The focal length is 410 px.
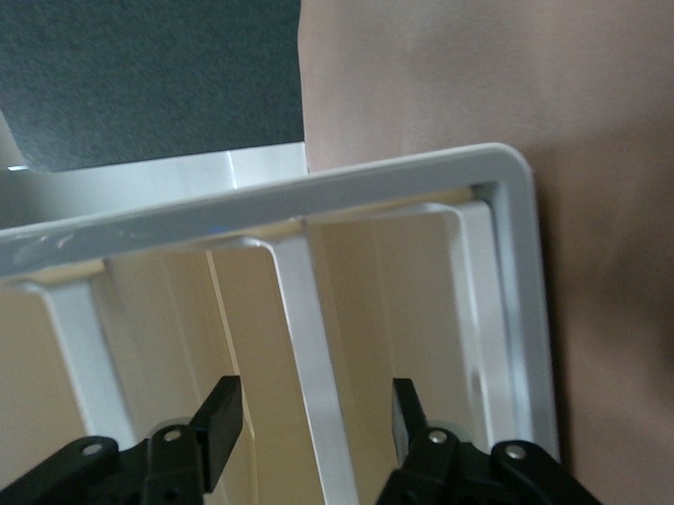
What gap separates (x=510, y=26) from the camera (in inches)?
5.91

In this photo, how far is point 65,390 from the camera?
141mm

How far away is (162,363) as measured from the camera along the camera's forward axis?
16.4 centimetres

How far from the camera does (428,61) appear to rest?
0.695 ft

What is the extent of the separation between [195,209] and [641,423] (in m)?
0.149

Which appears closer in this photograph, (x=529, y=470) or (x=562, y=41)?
(x=529, y=470)

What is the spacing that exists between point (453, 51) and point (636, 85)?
0.322 feet

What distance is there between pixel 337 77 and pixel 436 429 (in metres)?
0.334

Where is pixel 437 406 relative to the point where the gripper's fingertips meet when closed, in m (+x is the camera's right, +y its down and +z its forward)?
(0.065, 0.023, 0.066)

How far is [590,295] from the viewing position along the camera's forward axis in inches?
5.41

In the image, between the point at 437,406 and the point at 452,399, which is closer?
the point at 452,399

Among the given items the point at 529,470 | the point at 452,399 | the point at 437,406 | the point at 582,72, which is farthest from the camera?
the point at 437,406

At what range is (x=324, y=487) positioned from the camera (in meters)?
0.142

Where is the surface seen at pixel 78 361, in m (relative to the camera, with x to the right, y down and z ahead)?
(-0.077, 0.031, 0.119)

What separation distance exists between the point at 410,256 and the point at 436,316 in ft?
0.134

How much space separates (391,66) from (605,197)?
6.87 inches

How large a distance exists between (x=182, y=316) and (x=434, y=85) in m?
0.173

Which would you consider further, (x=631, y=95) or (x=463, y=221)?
(x=463, y=221)

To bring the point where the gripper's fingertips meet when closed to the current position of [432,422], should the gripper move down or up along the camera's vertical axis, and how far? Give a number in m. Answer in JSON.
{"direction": "down", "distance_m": 0.037}

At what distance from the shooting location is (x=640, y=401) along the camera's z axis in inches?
4.94

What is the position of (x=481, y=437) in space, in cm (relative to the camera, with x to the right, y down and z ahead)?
(5.8, 7.4, 16.7)

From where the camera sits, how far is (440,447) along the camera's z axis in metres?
0.110

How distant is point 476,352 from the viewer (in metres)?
0.157

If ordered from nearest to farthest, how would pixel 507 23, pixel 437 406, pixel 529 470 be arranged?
pixel 529 470
pixel 507 23
pixel 437 406

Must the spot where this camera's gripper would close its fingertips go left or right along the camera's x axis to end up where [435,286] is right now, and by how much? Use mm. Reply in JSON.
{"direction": "right", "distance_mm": 57}

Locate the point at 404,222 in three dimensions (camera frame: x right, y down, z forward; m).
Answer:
(0.036, -0.019, 0.227)

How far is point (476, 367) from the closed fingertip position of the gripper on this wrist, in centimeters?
6.7
